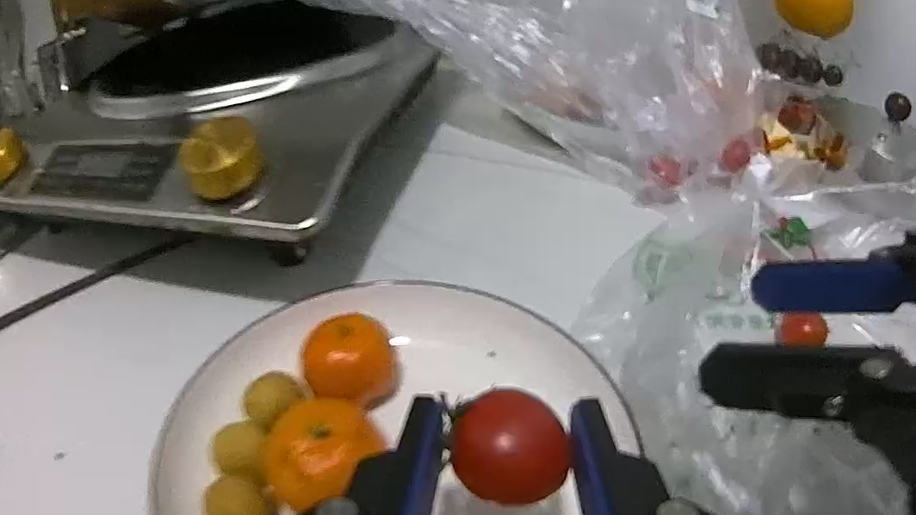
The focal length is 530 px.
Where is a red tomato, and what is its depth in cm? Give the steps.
Position in the image: (510, 446)
Endpoints: (510, 387), (510, 506)
Apparent span = 506 - 387 = 119 px
True span ~ 2.7 cm
Depth = focal length * true span / apparent span = 530 * 2.7 / 119 = 12.0 cm
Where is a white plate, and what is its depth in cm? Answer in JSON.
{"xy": [505, 320], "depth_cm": 23.2}
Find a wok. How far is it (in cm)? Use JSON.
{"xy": [233, 54], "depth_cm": 31.1}
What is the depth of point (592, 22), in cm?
32.6
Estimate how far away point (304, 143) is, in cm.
24.6
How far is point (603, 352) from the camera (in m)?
0.243
